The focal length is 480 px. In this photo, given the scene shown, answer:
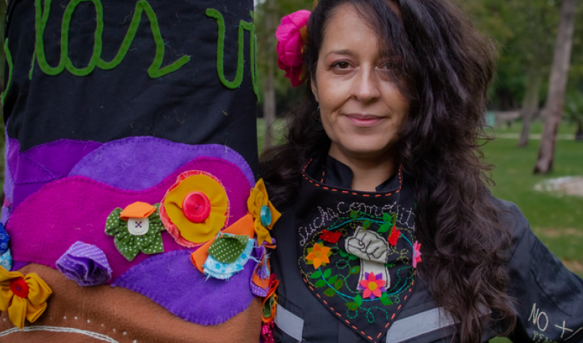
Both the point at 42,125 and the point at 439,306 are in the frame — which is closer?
the point at 42,125

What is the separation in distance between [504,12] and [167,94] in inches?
507

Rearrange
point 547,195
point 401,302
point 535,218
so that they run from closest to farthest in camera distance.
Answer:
point 401,302
point 535,218
point 547,195

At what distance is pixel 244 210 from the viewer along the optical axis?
1.37 metres

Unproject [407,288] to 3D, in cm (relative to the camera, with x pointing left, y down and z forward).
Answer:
(-37, 37, 154)

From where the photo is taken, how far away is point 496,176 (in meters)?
11.2

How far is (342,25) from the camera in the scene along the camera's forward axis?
1.52 metres

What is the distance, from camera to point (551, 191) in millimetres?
9339

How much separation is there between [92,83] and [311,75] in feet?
2.65

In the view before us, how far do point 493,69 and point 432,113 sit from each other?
1.30ft

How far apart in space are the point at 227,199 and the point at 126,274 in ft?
1.07

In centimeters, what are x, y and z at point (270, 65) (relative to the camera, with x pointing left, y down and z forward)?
(39, -196, 898)

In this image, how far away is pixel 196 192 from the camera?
1.22 m

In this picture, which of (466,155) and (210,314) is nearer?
(210,314)

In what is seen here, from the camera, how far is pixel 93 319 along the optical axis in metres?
1.12

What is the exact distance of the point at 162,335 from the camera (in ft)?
3.69

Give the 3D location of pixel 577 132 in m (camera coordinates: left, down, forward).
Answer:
(-12.94, -1.79, 22.11)

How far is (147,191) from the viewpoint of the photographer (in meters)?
1.18

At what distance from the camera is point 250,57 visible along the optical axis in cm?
143

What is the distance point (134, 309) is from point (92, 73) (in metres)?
0.58

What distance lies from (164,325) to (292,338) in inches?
19.7

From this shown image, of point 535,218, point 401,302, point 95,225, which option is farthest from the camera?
point 535,218
